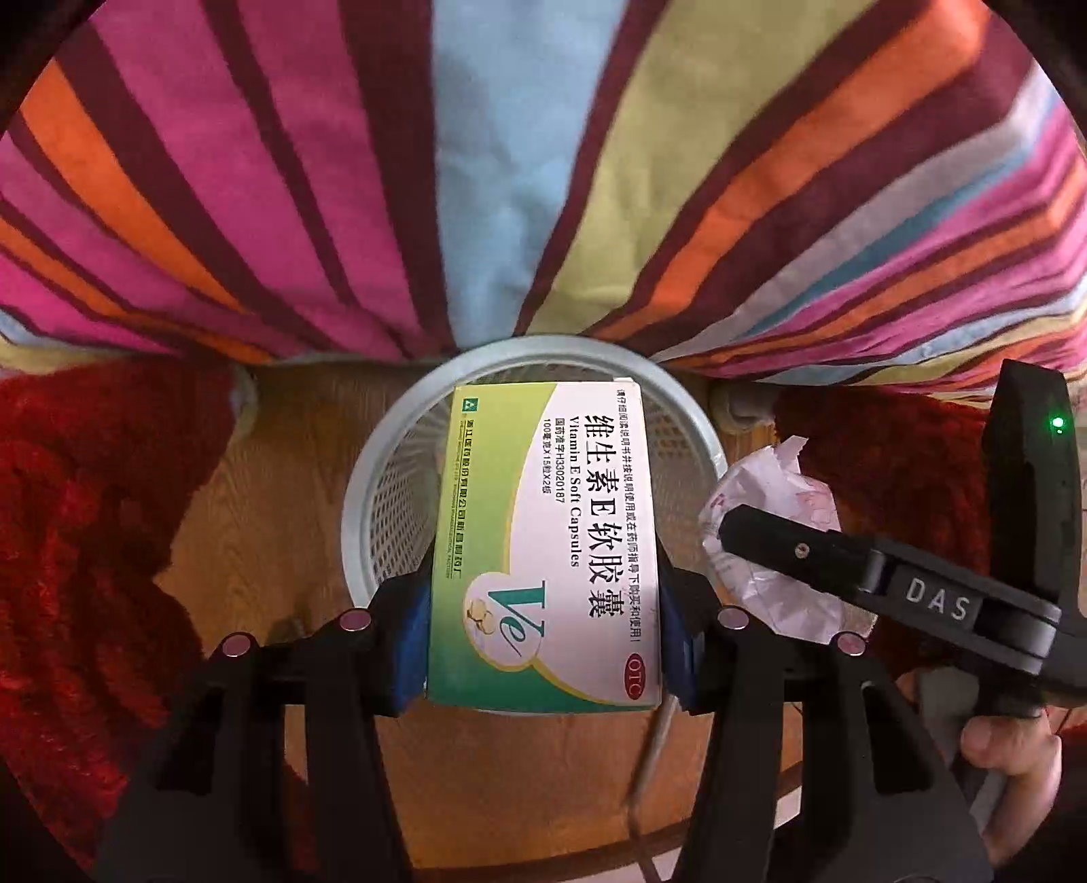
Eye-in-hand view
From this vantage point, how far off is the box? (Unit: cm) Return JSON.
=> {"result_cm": 10}
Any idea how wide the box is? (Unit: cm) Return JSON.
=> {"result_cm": 5}
